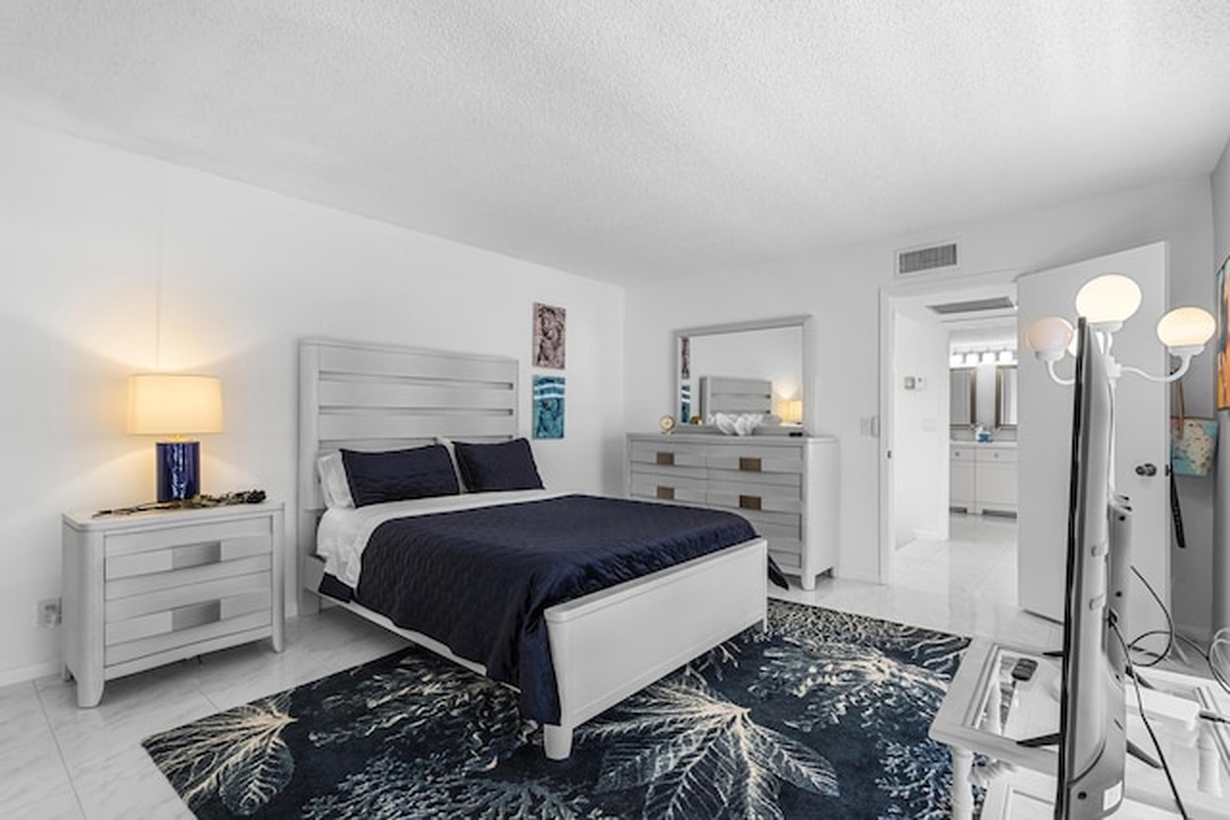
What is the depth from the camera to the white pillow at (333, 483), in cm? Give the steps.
Edges: (327, 453), (340, 508)
Real span across the view ≈ 32.1 cm
Span in the image = √((340 − 327)² + (508 − 453)²) = 57 px
Focal length ≈ 610 px
Distance from the camera = focal length × real span / span in the image = 610 × 32.1 / 57 = 343.5 cm
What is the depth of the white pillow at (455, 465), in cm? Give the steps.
Edges: (441, 436), (467, 492)
Real span across the view ≈ 41.9 cm
Span in the image = √((467 − 441)² + (492 − 436)²) = 62 px
Distance from the camera = focal length × real span / span in the image = 610 × 41.9 / 62 = 412.2 cm
